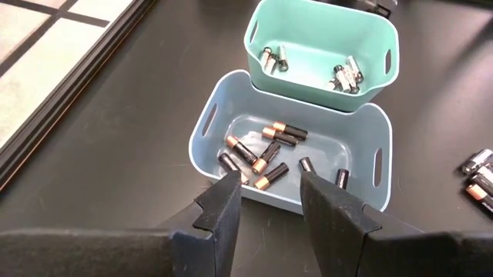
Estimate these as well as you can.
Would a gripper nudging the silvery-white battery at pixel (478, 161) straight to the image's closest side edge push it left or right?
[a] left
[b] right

[b] right

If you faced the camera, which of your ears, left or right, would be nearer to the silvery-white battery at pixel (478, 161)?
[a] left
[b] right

[a] left

